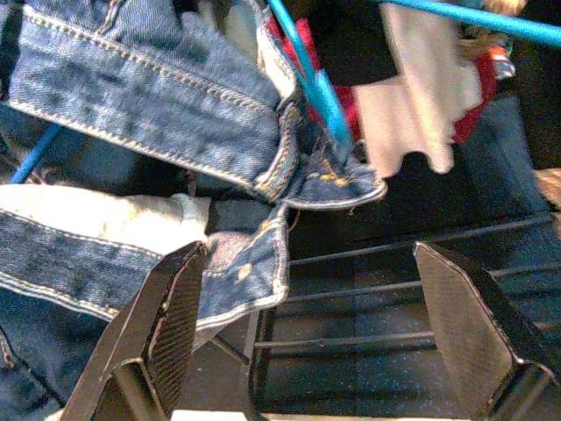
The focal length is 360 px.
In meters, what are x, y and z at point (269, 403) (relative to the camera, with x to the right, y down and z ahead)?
(-0.025, 0.449, 0.805)

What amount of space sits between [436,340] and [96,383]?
0.084 m

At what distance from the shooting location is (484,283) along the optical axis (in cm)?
8.2

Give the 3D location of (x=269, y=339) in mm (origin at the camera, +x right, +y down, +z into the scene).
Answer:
(-27, 334, 883)

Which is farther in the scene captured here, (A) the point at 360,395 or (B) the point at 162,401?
(A) the point at 360,395

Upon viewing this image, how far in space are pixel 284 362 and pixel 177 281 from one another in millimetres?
838

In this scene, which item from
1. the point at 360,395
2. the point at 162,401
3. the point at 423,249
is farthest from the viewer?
the point at 360,395

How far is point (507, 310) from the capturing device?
7.5 centimetres

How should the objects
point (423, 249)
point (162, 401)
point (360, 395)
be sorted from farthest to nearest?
1. point (360, 395)
2. point (423, 249)
3. point (162, 401)

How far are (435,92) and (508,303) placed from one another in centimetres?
38.2

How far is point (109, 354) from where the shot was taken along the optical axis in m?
0.069

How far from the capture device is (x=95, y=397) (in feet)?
0.208

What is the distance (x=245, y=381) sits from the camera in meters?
0.820

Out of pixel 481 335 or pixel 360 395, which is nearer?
pixel 481 335

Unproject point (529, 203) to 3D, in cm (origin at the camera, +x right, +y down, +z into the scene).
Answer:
(60.7, -0.6, 86.6)

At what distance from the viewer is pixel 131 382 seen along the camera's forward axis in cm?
6.7

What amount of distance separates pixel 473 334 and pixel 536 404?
15mm

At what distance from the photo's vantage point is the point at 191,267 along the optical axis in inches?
3.66

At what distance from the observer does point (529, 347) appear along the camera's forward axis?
6.7 cm

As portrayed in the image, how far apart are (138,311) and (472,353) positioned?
0.074 meters

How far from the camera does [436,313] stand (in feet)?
0.325

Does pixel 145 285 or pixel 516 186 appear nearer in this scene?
pixel 145 285
